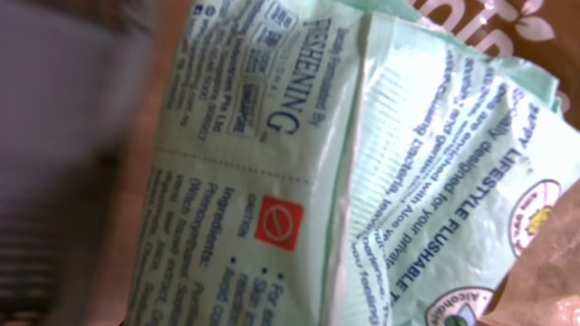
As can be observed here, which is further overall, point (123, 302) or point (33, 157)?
point (123, 302)

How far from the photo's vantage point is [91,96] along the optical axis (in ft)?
1.268

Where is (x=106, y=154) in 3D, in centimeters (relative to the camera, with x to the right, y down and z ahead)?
(-24.1, -1.2, 38.2)

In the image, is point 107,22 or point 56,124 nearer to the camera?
point 56,124

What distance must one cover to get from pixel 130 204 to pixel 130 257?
7.2 cm

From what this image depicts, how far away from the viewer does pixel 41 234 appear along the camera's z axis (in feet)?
1.115

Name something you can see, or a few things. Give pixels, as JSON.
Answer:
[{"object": "packet", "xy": [299, 181]}]

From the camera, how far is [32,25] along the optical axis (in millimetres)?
376

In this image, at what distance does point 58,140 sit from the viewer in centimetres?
36.3

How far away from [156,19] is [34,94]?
0.211 metres

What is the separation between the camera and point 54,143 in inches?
14.18

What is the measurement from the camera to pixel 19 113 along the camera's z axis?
35.0cm

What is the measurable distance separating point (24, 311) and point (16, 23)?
0.347m

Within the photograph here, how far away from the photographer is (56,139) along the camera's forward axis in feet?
1.187

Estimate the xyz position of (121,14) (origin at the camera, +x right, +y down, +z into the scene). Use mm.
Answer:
(-217, -191, 374)

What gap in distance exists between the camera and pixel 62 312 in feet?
1.109

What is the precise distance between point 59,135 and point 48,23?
153mm
